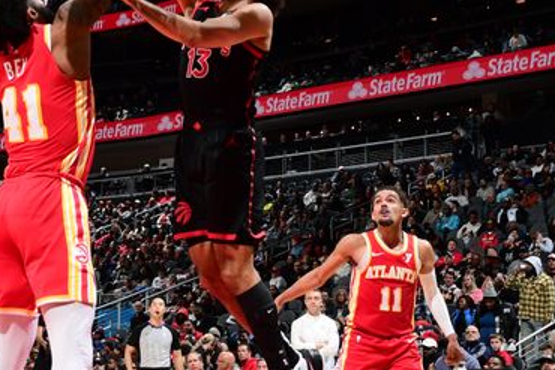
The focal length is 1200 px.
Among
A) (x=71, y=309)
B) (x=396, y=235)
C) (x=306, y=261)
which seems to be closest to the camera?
(x=71, y=309)

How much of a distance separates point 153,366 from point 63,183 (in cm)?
854

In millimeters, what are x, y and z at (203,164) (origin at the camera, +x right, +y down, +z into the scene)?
(-353, -100, 5696)

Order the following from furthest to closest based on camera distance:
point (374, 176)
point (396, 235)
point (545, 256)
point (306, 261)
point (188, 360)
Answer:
point (374, 176) > point (306, 261) > point (545, 256) > point (188, 360) > point (396, 235)

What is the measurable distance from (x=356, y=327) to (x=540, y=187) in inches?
579

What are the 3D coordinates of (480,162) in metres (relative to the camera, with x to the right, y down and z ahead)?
(4.02, -0.45, 23.93)

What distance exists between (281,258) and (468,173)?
13.3ft

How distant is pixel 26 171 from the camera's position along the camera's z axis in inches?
196

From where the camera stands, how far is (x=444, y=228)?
70.1ft

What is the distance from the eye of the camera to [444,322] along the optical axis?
785 cm

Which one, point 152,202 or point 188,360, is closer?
point 188,360

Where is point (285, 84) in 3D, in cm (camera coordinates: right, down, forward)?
(21, -261, 3109)

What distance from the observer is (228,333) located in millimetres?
19548

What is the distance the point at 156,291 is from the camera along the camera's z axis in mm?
23712

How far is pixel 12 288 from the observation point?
4.98m

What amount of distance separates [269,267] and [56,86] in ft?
59.4

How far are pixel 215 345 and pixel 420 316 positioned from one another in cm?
309

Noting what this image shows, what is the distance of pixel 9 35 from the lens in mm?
4983

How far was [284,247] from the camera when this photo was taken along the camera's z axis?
24.2 meters

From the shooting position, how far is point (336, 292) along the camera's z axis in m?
17.0

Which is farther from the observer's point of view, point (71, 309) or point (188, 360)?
point (188, 360)

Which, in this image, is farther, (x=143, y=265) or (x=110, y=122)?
(x=110, y=122)

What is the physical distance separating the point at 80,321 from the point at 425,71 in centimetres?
2326
